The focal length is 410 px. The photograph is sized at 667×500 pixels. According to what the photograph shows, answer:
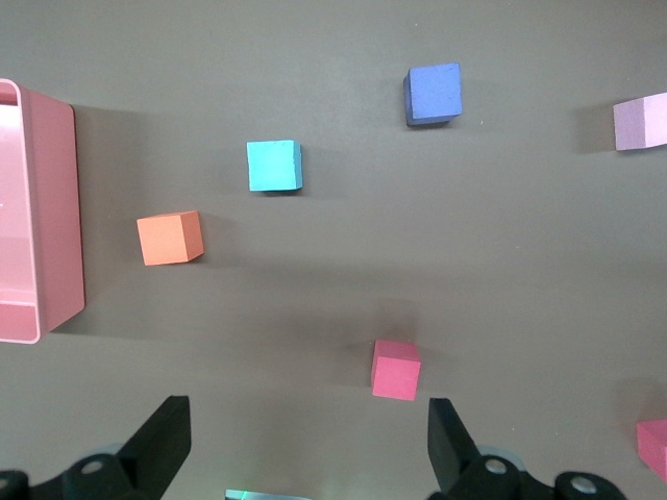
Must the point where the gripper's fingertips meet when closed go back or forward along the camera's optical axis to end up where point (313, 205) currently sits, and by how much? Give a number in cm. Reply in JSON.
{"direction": "forward", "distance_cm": 40.5}

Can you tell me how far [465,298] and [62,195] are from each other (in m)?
0.579

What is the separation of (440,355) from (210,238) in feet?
1.252

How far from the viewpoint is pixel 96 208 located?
23.03 inches

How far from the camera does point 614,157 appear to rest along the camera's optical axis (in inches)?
21.13

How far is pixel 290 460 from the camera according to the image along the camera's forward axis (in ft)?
2.133

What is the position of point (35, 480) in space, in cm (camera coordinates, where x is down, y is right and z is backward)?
(38.3, -50.9, -68.0)

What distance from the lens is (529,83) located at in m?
0.524

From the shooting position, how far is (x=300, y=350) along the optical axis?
2.008ft

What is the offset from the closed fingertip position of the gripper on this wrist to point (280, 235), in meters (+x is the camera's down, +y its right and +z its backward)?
(-0.089, -0.070, -0.415)

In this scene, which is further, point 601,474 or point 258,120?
point 601,474

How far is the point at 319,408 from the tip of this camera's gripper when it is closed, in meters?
0.499

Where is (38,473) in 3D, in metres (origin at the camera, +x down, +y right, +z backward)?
(0.370, -0.504, -0.678)

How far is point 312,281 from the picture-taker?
591 mm

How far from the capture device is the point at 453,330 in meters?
0.595

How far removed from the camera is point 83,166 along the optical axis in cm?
57.4

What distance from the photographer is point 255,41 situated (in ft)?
1.740

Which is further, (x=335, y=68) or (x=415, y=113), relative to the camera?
(x=335, y=68)

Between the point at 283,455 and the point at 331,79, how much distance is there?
22.63 inches

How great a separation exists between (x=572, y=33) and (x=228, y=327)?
0.616 meters

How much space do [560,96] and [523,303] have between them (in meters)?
0.285

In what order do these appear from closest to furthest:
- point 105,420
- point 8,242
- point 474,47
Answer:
1. point 474,47
2. point 8,242
3. point 105,420

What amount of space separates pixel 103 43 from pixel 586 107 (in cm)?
64.9

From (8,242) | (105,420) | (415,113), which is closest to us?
(415,113)

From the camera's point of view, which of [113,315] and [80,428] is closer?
[113,315]

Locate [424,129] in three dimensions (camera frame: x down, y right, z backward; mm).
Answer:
(-168, 118, -542)

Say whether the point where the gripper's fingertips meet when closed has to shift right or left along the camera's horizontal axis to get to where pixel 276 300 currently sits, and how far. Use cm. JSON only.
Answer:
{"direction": "left", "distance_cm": 7.9}
